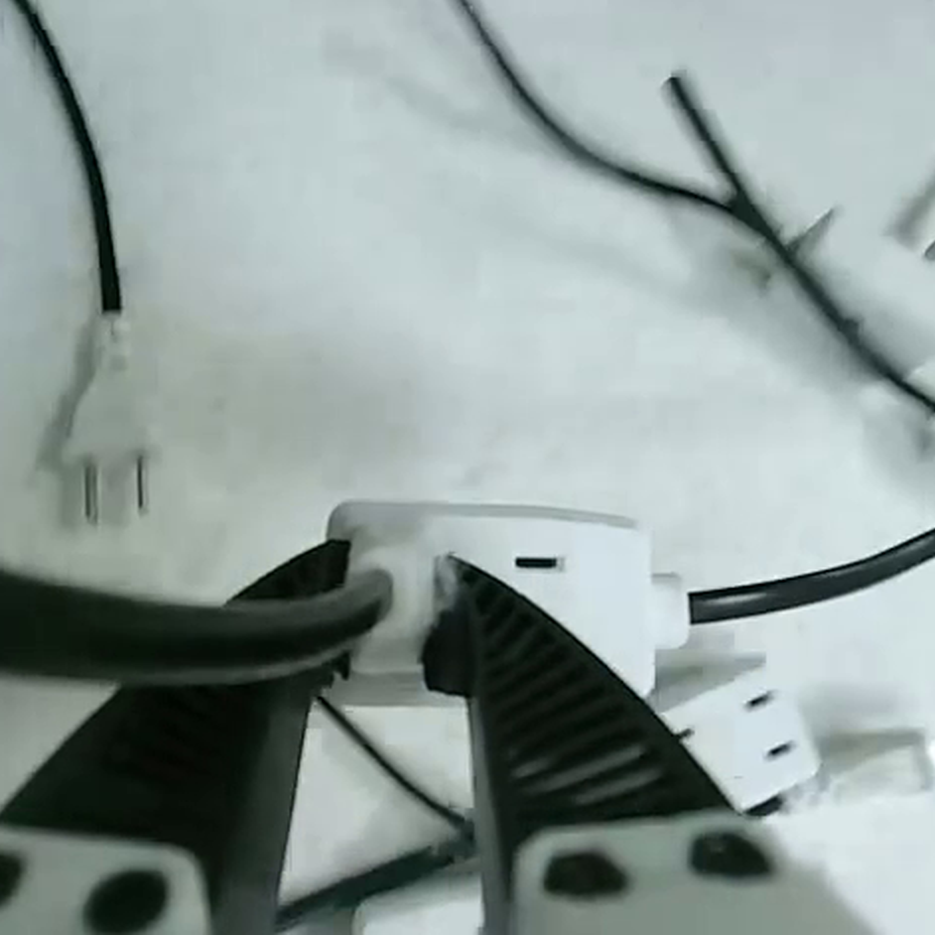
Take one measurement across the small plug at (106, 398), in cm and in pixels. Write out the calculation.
True size: about 4.8 cm
Edges: (106, 314), (106, 495)
Apparent size = 495 - 314 = 181 px
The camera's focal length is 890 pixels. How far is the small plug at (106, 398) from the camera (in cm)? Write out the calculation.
Depth = focal length * true size / apparent size = 890 * 4.8 / 181 = 23.6 cm
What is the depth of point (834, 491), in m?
0.26
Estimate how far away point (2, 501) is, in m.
0.22
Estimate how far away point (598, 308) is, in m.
0.27
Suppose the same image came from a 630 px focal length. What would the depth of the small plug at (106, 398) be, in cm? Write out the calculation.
Depth = focal length * true size / apparent size = 630 * 4.8 / 181 = 16.7 cm
